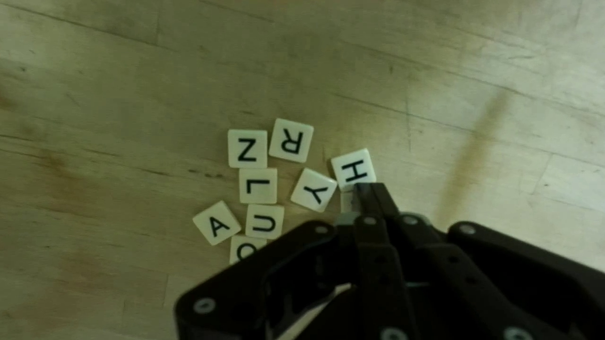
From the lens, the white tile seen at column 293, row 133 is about 16.5 cm away.
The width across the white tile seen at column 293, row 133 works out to 1.9 cm.
